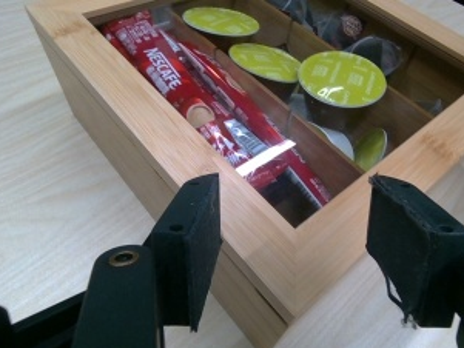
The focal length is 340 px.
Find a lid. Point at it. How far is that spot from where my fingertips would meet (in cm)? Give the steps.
Where the fingertips would meet: at (296, 207), depth ≈ 11.4 cm
Lid: at (341, 79), depth ≈ 20.0 cm
Forward = object depth - fingertip depth = 20.0 - 11.4 = 8.6 cm
Right of the fingertips ≈ 3.4 cm
Down from the fingertips ≈ -7.1 cm
Straight-line distance = √(forward² + right² + down²) = √(8.6² + 3.4² + (-7.1)²) = 11.7 cm
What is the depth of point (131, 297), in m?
0.06
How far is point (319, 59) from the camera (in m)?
0.21
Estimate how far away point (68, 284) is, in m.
0.19
